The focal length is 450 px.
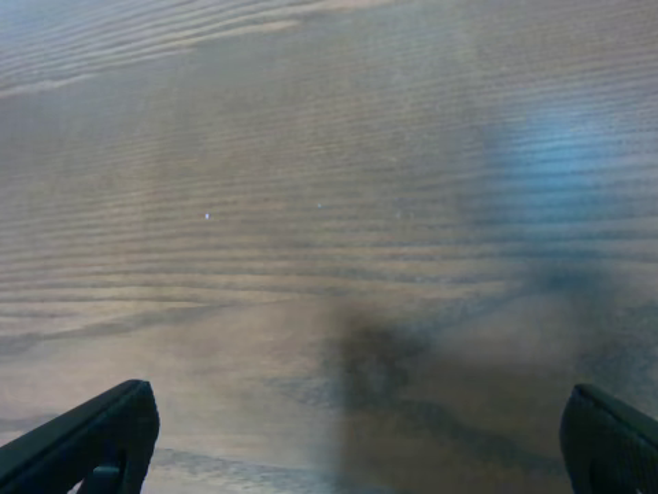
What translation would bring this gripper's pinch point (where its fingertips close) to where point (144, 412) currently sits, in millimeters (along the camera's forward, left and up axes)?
(1, 43, -1)

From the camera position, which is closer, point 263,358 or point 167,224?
point 263,358

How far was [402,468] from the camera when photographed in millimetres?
154

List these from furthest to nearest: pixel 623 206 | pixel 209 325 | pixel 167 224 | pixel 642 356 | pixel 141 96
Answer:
1. pixel 141 96
2. pixel 167 224
3. pixel 209 325
4. pixel 623 206
5. pixel 642 356

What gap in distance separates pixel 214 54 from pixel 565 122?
215 millimetres

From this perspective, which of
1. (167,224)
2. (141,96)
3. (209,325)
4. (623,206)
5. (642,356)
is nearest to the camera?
(642,356)

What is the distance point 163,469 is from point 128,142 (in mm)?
192

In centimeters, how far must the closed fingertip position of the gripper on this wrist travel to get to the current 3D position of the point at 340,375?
8.2

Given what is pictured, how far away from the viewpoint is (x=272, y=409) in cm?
17.9

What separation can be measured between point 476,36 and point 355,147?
0.09m

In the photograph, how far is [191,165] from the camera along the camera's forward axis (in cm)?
25.4

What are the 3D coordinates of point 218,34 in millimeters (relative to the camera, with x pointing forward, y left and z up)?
(296, 72, 139)

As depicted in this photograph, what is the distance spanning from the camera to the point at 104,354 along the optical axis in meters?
0.22

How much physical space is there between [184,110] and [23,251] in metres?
0.13

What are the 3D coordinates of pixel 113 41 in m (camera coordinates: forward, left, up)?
(0.335, 0.159, 0.151)

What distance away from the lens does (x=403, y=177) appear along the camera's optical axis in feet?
0.67

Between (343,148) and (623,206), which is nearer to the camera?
(623,206)

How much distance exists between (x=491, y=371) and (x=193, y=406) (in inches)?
4.84

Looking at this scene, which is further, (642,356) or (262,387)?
(262,387)

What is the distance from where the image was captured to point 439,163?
0.20 metres

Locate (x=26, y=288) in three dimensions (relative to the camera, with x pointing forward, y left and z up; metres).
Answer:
(0.257, 0.169, -0.023)

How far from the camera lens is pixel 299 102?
245mm

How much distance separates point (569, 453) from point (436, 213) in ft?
0.38

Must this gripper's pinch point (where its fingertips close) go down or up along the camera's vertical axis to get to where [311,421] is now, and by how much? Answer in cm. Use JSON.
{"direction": "down", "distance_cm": 3.3}

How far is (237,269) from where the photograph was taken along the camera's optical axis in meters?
0.21

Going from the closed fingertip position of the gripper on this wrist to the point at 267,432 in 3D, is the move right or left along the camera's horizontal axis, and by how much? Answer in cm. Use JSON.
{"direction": "left", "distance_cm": 2.8}

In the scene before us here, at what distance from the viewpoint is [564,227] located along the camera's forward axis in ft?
0.55
